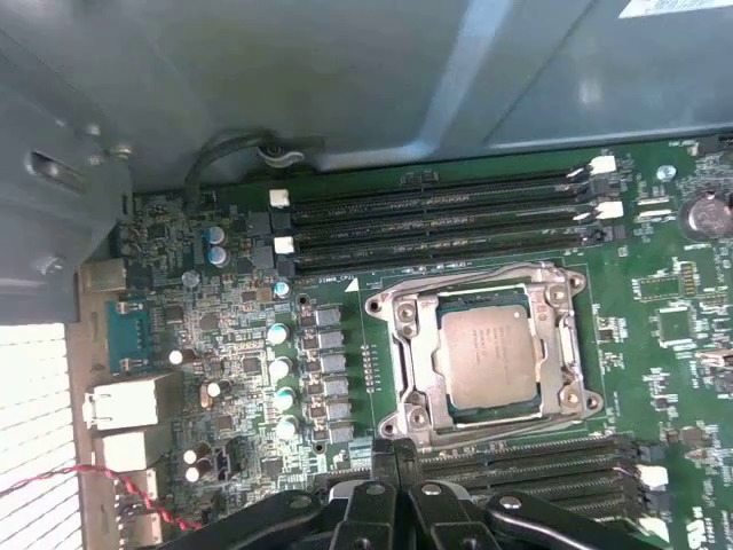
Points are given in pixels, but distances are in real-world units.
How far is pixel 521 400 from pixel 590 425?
0.04m

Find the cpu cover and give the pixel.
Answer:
(569, 345)

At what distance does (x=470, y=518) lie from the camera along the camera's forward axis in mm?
95

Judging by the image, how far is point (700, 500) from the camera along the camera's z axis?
0.21m

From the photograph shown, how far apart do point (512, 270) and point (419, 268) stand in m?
0.04

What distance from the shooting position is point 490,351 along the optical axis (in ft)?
0.66

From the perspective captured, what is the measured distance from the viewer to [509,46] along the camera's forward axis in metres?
0.12

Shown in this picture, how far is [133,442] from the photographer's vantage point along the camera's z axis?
0.17 metres

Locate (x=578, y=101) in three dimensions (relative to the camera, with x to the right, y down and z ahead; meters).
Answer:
(0.079, -0.067, 0.167)

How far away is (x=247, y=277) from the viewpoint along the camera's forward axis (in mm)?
207

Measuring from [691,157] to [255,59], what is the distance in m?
0.21

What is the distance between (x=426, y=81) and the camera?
147 millimetres

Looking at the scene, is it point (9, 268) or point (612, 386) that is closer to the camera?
point (9, 268)

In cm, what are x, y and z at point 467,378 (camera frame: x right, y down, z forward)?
(4.4, 4.3, 19.9)

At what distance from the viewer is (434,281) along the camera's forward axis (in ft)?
0.68

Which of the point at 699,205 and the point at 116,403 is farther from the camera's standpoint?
the point at 699,205

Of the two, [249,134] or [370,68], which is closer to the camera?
[370,68]

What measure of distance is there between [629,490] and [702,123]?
17.0 cm
